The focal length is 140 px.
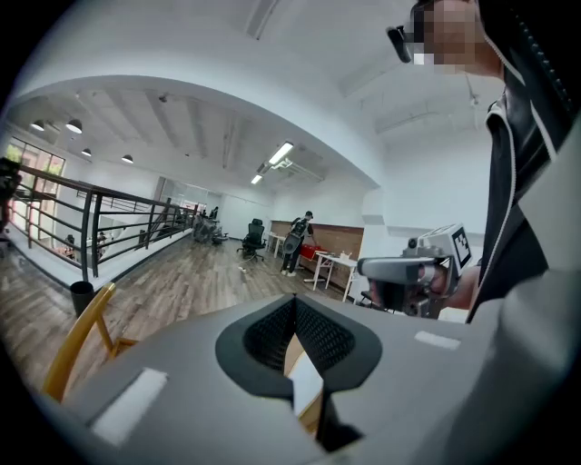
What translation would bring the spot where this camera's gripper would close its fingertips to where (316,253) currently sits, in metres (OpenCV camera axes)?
(0.471, 0.466, 2.561)

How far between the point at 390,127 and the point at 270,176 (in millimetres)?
4523

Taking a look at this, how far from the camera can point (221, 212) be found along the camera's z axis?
5481 millimetres

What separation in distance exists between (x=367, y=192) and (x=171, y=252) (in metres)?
4.135

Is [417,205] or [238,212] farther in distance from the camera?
[238,212]

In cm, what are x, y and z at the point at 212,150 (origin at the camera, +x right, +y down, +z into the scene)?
(-308.4, -301.5, 444.4)

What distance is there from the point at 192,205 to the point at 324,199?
5.736 metres

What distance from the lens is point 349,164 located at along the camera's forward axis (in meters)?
1.749

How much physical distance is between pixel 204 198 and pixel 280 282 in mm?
5437

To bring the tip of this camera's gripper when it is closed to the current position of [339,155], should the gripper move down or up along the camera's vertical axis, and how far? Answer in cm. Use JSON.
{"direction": "up", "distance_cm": 99.5}

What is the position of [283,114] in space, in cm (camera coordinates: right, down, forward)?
(-9.0, -117.2, 117.6)

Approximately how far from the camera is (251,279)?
2393 mm

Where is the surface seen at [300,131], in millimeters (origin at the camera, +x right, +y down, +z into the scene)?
(95, -1078, 1335)

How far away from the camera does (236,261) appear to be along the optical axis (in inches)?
127.94

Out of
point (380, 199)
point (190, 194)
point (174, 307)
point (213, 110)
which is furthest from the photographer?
point (190, 194)

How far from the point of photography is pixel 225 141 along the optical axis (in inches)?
141.46

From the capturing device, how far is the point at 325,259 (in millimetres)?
2881

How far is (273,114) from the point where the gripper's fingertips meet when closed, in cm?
159.9

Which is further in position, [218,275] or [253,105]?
[218,275]

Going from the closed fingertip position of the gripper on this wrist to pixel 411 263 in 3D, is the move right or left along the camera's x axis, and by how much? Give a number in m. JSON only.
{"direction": "right", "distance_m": 0.133}

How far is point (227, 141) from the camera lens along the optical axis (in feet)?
11.784

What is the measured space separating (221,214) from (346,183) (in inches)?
195.59

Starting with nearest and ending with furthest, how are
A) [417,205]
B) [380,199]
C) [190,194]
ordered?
[417,205] → [380,199] → [190,194]

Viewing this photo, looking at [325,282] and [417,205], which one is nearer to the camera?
[417,205]

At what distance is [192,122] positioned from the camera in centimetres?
276.8

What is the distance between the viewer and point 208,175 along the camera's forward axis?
532.1cm

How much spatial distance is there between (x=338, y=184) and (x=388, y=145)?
1.506 metres
